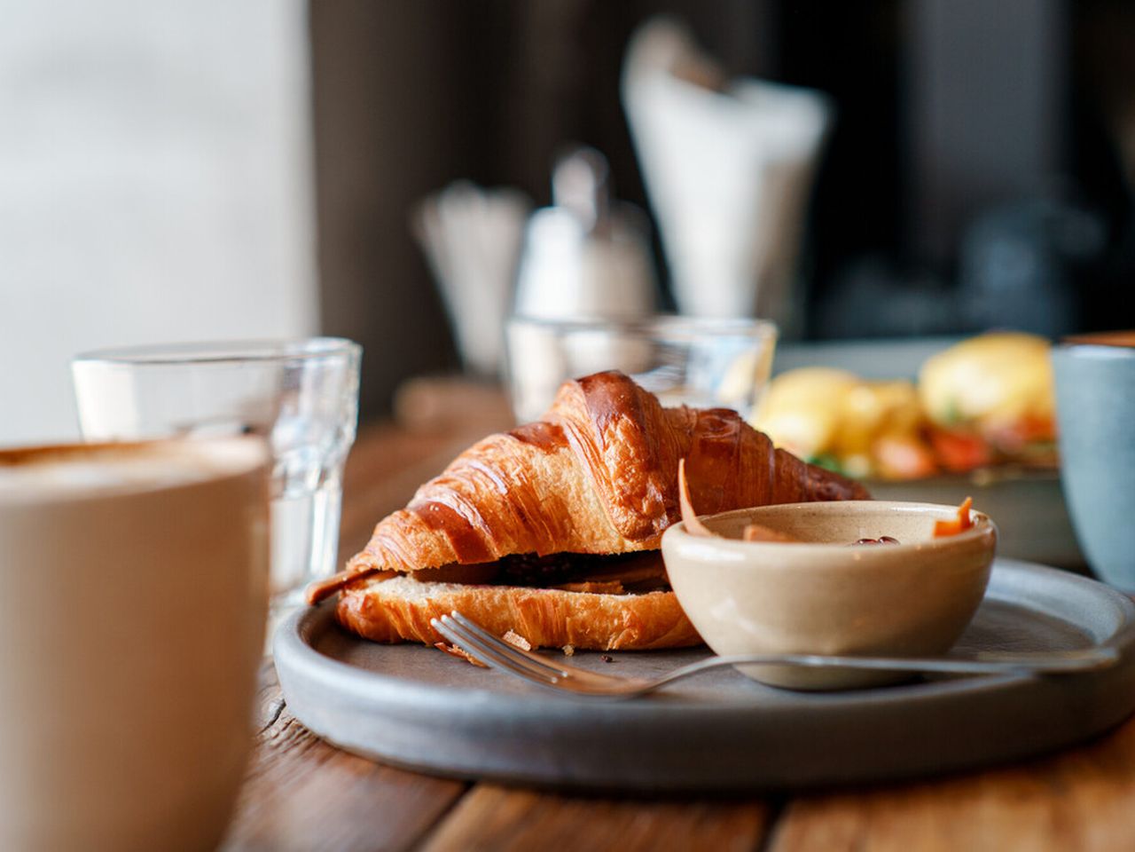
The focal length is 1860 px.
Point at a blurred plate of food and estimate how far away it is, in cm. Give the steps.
Pixel: (935, 427)
Edge pixels: (775, 368), (1059, 475)
Apparent size = sqrt((1059 - 775)^2 + (475 - 368)^2) = 303 px
Real size: about 14.3 cm
Depth = focal length * real size / apparent size = 1860 * 14.3 / 303 = 87.8 cm
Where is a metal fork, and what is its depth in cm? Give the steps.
Pixel: (645, 685)
Edge pixels: (430, 623), (1111, 662)
Apparent size = sqrt((1111 - 430)^2 + (662 - 623)^2) = 682 px
Real size: about 16.2 cm
Depth = focal length * real size / apparent size = 1860 * 16.2 / 682 = 44.2 cm
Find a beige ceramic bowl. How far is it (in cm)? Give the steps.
Pixel: (832, 584)
Edge pixels: (676, 591), (986, 579)
Apparent size = sqrt((986 - 676)^2 + (591 - 579)^2) = 310 px
Real size: about 7.3 cm
Depth = focal length * real size / apparent size = 1860 * 7.3 / 310 = 43.8 cm
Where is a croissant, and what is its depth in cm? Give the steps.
Pixel: (567, 512)
Edge pixels: (309, 595), (840, 476)
Apparent size = sqrt((840 - 309)^2 + (595 - 476)^2) = 544 px
Real size: about 14.9 cm
Depth = focal length * real size / apparent size = 1860 * 14.9 / 544 = 50.9 cm
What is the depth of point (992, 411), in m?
0.947
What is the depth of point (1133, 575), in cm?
57.2
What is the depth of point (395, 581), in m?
0.509
